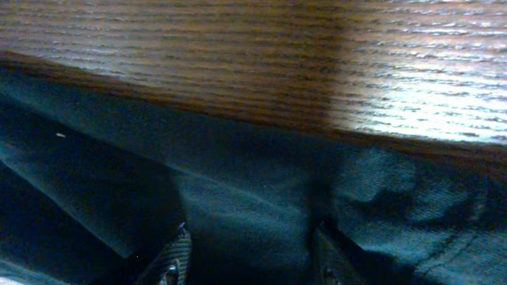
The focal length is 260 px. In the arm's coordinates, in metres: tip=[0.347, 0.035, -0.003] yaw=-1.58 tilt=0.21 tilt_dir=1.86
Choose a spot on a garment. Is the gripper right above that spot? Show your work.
Garment: at (122, 166)
Spot straight below the gripper: (251, 230)
Gap right in the picture ≈ -0.050 m
Gap up in the picture ≈ 0.021 m
Picture right, in the arm's axes = (cos(yaw), sin(yaw)) = (cos(-1.58), sin(-1.58)) = (-0.009, -1.000)
Picture up, in the arm's axes = (-sin(yaw), cos(yaw)) = (1.000, -0.009)
Move = gap right × picture right + gap up × picture up = -0.050 × (-0.009, -1.000) + 0.021 × (1.000, -0.009) = (0.021, 0.050) m
Target = tip + move = (0.347, 0.035) + (0.021, 0.050) = (0.368, 0.085) m
Length of the move = √(0.021² + 0.050²) = 0.054 m
Lined up (within 0.02 m)? 0.054 ≥ 0.02, so no
